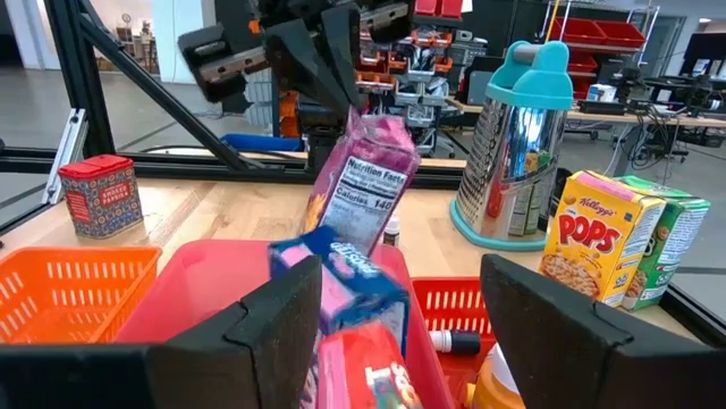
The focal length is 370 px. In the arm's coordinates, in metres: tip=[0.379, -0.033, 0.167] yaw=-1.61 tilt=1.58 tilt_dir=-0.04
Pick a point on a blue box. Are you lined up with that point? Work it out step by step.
Blue box: at (339, 270)
Spot straight below the gripper: (392, 347)
Gap right in the picture ≈ -0.019 m
Gap up in the picture ≈ 0.035 m
Picture right, in the arm's axes = (cos(yaw), sin(yaw)) = (cos(-1.61), sin(-1.61)) = (-0.039, -0.999)
Picture up, in the arm's axes = (-sin(yaw), cos(yaw)) = (0.999, -0.039)
Move = gap right · picture right + gap up · picture up = -0.019 · (-0.039, -0.999) + 0.035 · (0.999, -0.039) = (0.036, 0.018) m
Goal = tip + move = (0.379, -0.033) + (0.036, 0.018) = (0.415, -0.015) m
Distance to move = √(0.036² + 0.018²) = 0.040 m
Lined up (within 0.02 m)? 0.040 ≥ 0.02, so no
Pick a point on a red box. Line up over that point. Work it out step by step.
Red box: at (369, 381)
Spot straight below the gripper: (392, 347)
Gap right in the picture ≈ -0.007 m
Gap up in the picture ≈ -0.013 m
Picture right, in the arm's axes = (cos(yaw), sin(yaw)) = (cos(-1.61), sin(-1.61)) = (-0.039, -0.999)
Picture up, in the arm's axes = (-sin(yaw), cos(yaw)) = (0.999, -0.039)
Move = gap right · picture right + gap up · picture up = -0.007 · (-0.039, -0.999) + (-0.013) · (0.999, -0.039) = (-0.013, 0.007) m
Goal = tip + move = (0.379, -0.033) + (-0.013, 0.007) = (0.366, -0.026) m
Distance to move = √((-0.013)² + 0.007²) = 0.015 m
Already lined up (within 0.02 m)? 0.015 < 0.02, so yes
